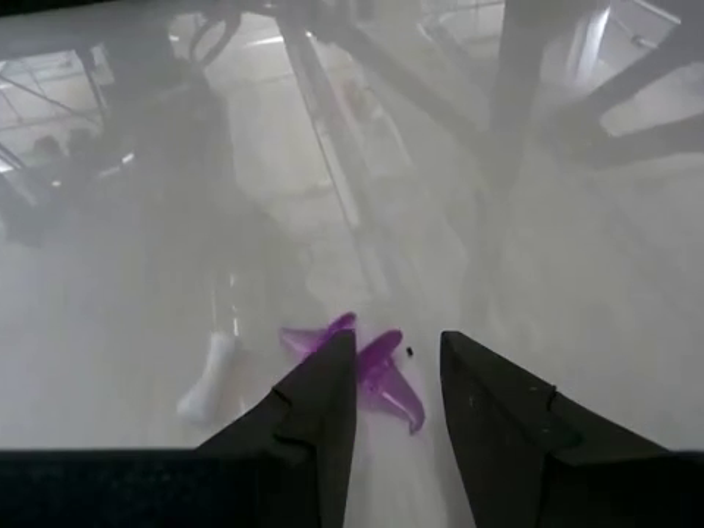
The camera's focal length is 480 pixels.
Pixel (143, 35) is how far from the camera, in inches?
Approx. 11.8 inches
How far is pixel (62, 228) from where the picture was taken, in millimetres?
Approx. 177 millimetres
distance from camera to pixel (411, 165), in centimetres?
Approx. 18.8 centimetres
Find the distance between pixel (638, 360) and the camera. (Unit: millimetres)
Approx. 122 millimetres
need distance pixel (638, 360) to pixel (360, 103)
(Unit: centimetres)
Approx. 15.9 centimetres
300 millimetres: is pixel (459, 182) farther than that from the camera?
No
